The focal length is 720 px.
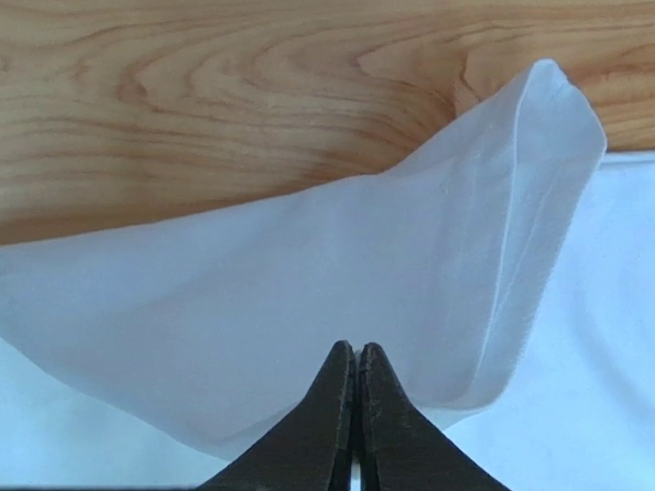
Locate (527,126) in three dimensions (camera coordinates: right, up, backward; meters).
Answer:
(0.070, 0.042, -0.249)

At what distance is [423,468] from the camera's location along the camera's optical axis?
0.082 m

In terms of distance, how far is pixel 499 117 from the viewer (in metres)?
0.247

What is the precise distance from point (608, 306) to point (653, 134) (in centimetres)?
7.4

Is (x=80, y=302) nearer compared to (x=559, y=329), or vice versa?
(x=80, y=302)

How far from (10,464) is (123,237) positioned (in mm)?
87

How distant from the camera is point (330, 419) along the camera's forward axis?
0.099 meters

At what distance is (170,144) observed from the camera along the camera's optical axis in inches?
9.07

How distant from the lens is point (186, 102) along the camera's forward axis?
229 millimetres

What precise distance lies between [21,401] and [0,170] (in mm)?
76

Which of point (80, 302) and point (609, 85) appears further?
point (609, 85)

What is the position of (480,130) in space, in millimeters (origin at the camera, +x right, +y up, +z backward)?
(54, 40, -249)

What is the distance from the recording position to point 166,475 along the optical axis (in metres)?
0.258

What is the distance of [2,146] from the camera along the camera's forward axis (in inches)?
8.50

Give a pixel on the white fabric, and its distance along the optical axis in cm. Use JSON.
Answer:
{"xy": [309, 279], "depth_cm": 24.5}

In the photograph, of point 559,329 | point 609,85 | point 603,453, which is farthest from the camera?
point 603,453

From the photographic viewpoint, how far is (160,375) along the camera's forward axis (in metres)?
0.231

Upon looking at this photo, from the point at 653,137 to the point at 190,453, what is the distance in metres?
0.221
